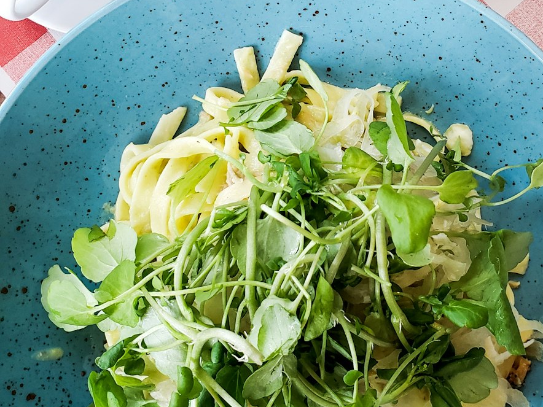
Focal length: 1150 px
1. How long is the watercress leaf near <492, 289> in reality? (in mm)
I'd put the watercress leaf near <492, 289> at 49 millimeters.
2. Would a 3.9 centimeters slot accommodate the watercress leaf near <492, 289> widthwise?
Yes.
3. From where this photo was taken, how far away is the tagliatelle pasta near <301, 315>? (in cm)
Somewhere near 44.0 centimeters.
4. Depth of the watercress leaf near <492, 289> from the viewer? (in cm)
About 45.0 centimeters.
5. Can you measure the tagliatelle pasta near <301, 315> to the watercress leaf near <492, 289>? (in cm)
I'd say 7.6 centimeters.
